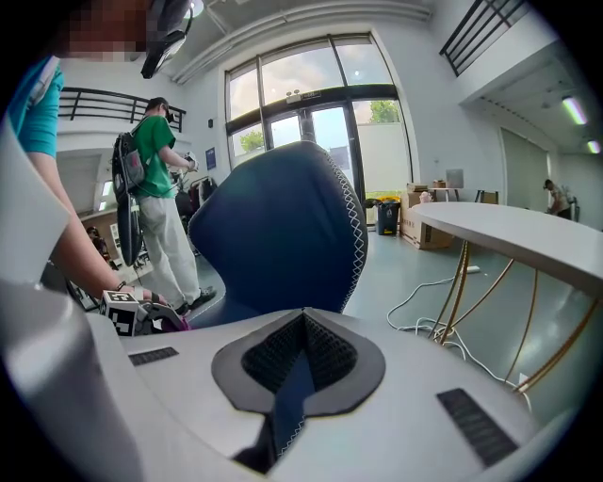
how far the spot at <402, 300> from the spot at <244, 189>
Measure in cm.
105.5 centimetres
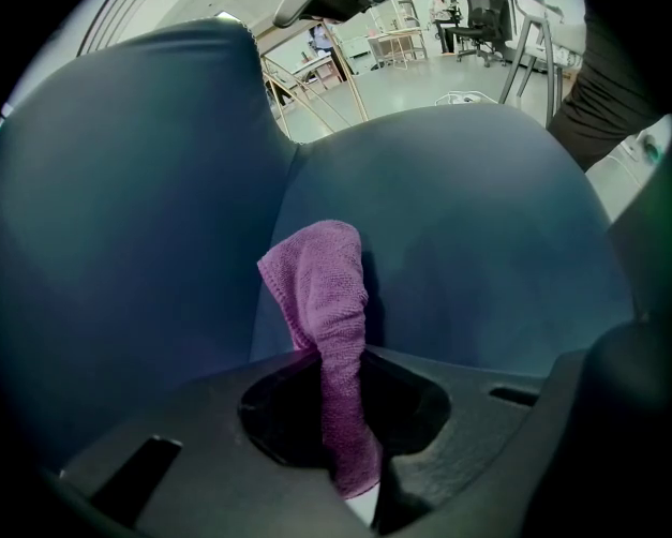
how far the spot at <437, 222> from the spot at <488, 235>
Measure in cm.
4.1 centimetres
